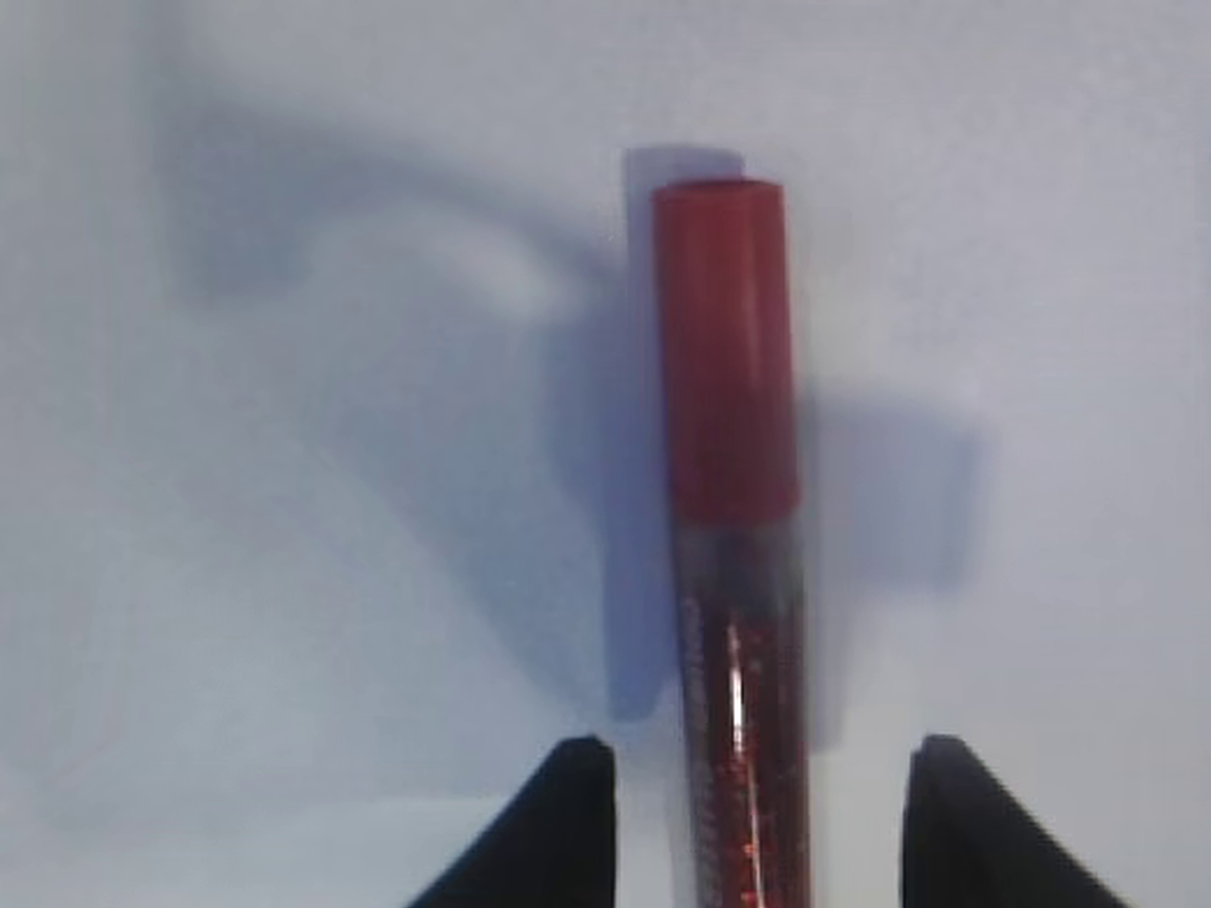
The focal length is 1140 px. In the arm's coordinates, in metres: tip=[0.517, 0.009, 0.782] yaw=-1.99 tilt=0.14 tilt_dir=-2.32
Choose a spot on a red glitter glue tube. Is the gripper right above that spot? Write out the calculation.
Red glitter glue tube: pixel (742, 696)
Going straight down, the gripper lands at: (756, 789)
Gap right in the picture ≈ -0.002 m
Gap up in the picture ≈ 0.011 m
Picture right, in the arm's axes = (cos(yaw), sin(yaw)) = (cos(-1.99), sin(-1.99)) = (-0.407, -0.913)
Picture up, in the arm's axes = (-sin(yaw), cos(yaw)) = (0.913, -0.407)
Move = gap right · picture right + gap up · picture up = -0.002 · (-0.407, -0.913) + 0.011 · (0.913, -0.407) = (0.011, -0.003) m
Goal = tip + move = (0.517, 0.009) + (0.011, -0.003) = (0.528, 0.006) m
Length of the move = √(0.011² + (-0.003)²) = 0.011 m
Lined up (within 0.02 m)? 0.011 < 0.02, so yes
